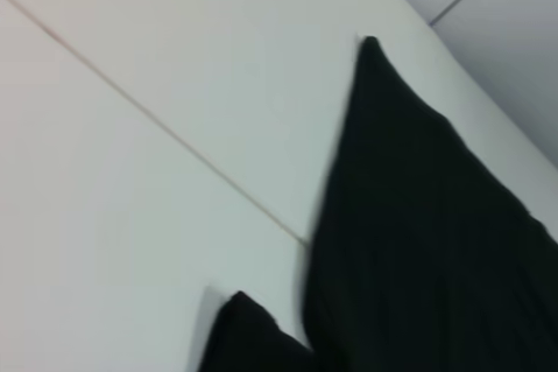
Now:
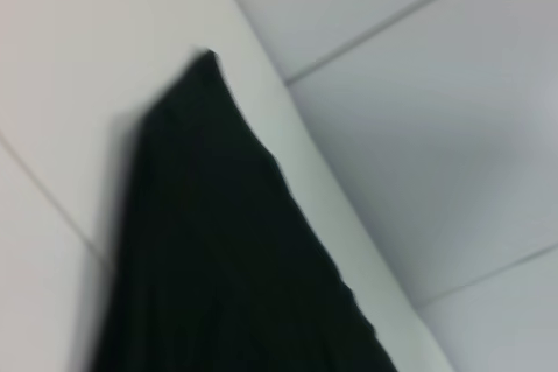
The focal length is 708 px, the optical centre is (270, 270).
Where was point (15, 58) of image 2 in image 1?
[251, 133]
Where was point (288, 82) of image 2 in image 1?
[431, 22]
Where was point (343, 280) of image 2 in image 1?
[530, 215]
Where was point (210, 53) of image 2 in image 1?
[370, 38]
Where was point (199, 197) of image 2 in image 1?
[401, 190]
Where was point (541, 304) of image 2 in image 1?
out of view
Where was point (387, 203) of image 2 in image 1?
[554, 116]
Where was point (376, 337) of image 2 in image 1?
out of view
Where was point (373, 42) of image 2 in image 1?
out of view
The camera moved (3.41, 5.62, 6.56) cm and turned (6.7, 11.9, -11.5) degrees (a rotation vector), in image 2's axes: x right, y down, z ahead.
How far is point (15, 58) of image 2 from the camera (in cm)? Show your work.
In image 1: (251, 133)
Lens distortion: small
With the camera's turn undone = (251, 133) rotated by (-6.7, -11.9, 11.5) degrees = (123, 199)
Disparity in y = 199 − 58 = 141 px
Pixels from centre = 199 − 270 = -71 px
Depth = (focal length × move down − pixels from centre × move ahead) / disparity = (708 × 5.62 − (-71) × 6.56) / 141 = (3978.96 − (-465.76)) / 141 = 4444.72 / 141 = 31.5 cm
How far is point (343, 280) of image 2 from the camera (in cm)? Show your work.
In image 1: (530, 215)
Lens distortion: small
With the camera's turn undone = (530, 215) rotated by (-6.7, -11.9, 11.5) degrees = (371, 334)
Disparity in y = 334 − 280 = 54 px
Pixels from centre = 334 − 270 = 64 px
Depth = (focal length × move down − pixels from centre × move ahead) / disparity = (708 × 5.62 − 64 × 6.56) / 54 = (3978.96 − 419.84) / 54 = 3559.12 / 54 = 65.9 cm
